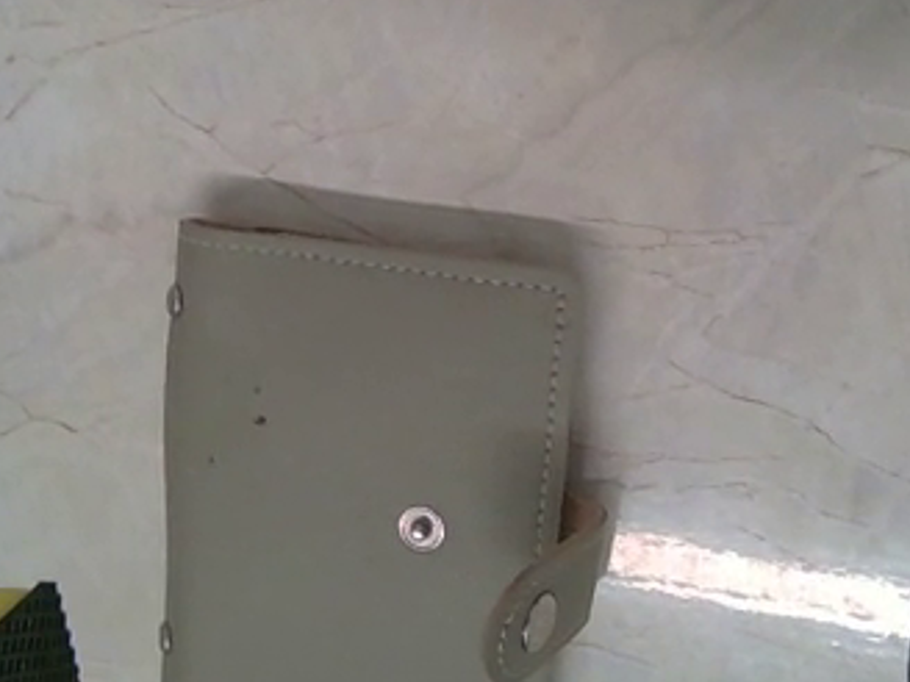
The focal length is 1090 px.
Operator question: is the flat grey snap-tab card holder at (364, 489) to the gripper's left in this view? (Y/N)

Y.

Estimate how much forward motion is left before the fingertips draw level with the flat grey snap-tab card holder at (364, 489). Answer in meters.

0.097

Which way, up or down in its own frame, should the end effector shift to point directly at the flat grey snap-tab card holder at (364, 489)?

down

